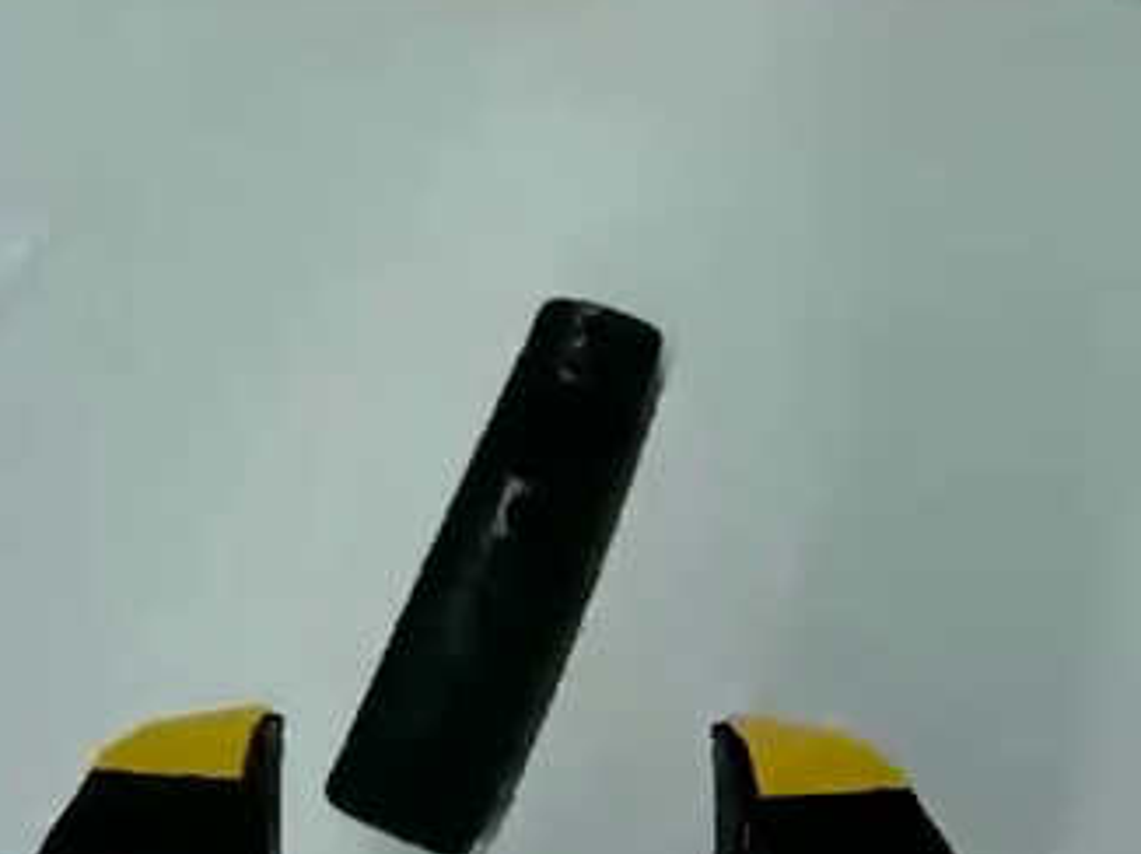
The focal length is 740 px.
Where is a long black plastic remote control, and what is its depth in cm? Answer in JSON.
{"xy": [456, 701], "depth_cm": 16.3}
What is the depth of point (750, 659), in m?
0.17
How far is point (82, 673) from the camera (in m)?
0.17
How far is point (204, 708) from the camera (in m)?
0.17
